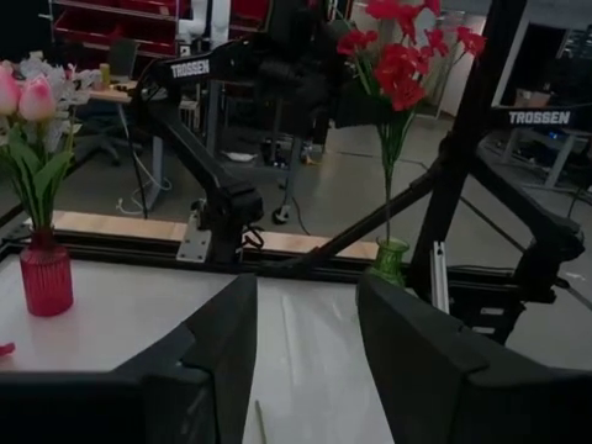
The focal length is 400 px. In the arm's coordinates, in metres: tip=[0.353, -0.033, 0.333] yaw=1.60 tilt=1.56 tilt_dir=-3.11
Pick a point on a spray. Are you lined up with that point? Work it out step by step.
Spray: pixel (403, 49)
Where the gripper would land, going straight down: below the picture
Offset right in the picture ≈ 0.114 m
Offset up in the picture ≈ 0.375 m
Picture right, in the arm's axes = (cos(yaw), sin(yaw)) = (cos(1.60), sin(1.60)) = (-0.029, 1.000)
Picture up, in the arm's axes = (-sin(yaw), cos(yaw)) = (-1.000, -0.029)
Move = offset right × picture right + offset up × picture up = 0.114 × (-0.029, 1.000) + 0.375 × (-1.000, -0.029) = (-0.378, 0.103) m
New position = tip + move = (0.353, -0.033) + (-0.378, 0.103) = (-0.025, 0.070) m
Distance to move = √((-0.378)² + 0.103²) = 0.392 m
Lined up (within 0.02 m)? 0.392 ≥ 0.02, so no
